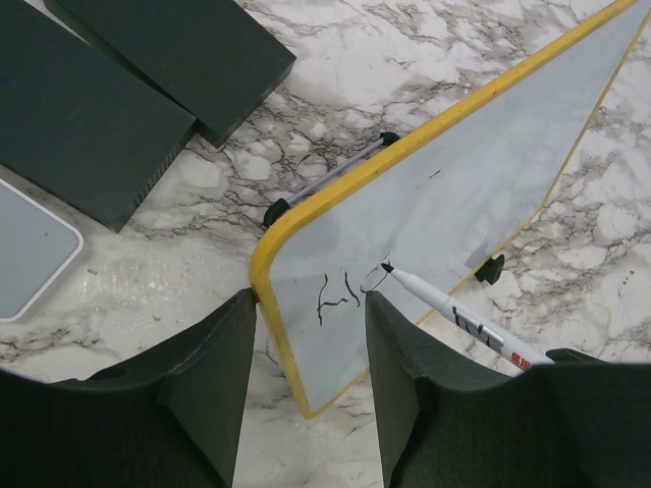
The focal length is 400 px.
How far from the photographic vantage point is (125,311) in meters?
0.277

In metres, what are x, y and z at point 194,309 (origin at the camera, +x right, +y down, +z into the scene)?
(-0.096, 0.048, 0.292)

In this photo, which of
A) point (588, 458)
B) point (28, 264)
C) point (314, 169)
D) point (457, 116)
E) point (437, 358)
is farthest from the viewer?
point (314, 169)

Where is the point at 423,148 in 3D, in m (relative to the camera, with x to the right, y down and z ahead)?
(0.038, -0.037, 0.155)

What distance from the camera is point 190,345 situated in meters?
0.092

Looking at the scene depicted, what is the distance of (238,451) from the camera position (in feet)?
0.936

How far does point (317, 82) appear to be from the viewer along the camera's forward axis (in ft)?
1.184

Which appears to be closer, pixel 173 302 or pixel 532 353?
pixel 532 353

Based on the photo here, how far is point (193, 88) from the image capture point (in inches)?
11.71

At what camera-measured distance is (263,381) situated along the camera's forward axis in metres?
0.299

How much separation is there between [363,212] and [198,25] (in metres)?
0.245

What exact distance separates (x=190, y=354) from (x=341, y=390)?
0.234 m

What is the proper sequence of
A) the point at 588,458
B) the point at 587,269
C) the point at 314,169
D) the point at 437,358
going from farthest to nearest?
the point at 587,269, the point at 314,169, the point at 437,358, the point at 588,458

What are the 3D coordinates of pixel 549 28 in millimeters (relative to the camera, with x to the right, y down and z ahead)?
(274, -264, 485)

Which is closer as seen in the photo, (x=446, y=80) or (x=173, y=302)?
(x=173, y=302)

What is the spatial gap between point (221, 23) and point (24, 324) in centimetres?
25.8

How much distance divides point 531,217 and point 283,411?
29.8 cm

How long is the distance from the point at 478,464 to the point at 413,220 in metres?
0.152

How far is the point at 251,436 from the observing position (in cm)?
29.0

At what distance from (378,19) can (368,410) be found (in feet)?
1.204

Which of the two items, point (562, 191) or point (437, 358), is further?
point (562, 191)

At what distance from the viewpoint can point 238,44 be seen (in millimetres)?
316

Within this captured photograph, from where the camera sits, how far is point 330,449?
1.008 ft
